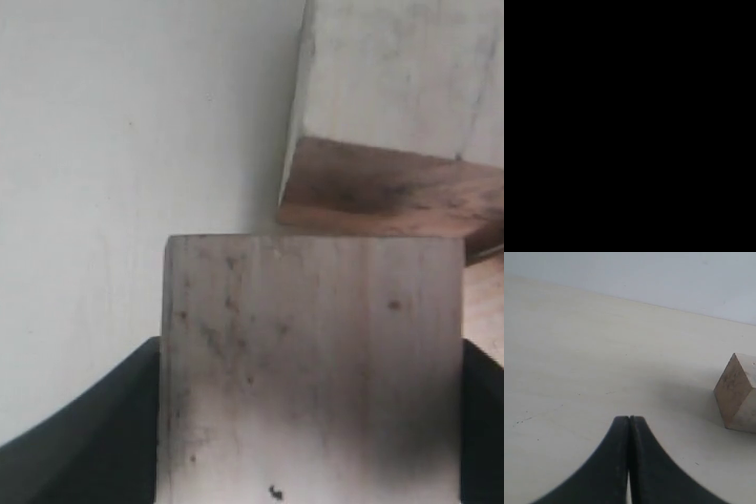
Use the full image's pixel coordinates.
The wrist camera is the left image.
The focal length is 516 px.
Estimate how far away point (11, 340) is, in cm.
17.1
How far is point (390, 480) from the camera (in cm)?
6.6
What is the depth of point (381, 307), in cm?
9.5
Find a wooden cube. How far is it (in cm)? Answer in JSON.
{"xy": [313, 316], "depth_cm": 9.4}
